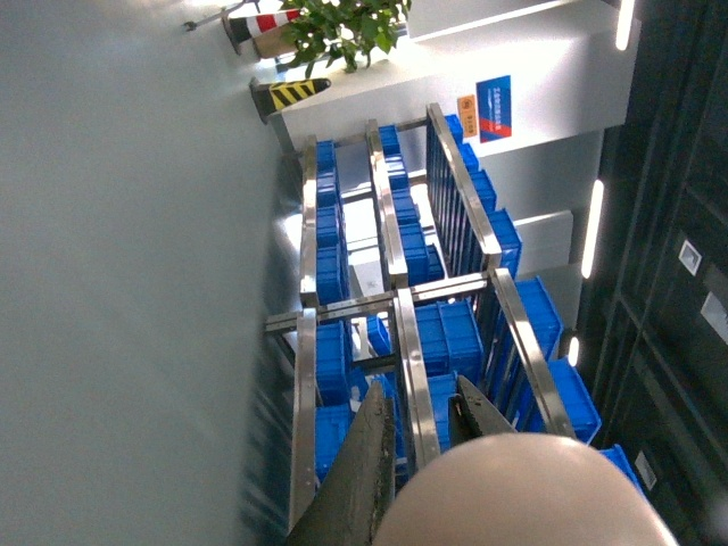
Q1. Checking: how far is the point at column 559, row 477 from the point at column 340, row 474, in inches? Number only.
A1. 1.4

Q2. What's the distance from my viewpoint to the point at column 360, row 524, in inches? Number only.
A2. 2.9

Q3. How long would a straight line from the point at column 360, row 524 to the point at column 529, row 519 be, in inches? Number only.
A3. 1.0

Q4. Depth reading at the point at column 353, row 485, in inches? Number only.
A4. 3.1

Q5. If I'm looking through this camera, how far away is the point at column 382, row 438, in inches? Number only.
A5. 3.4

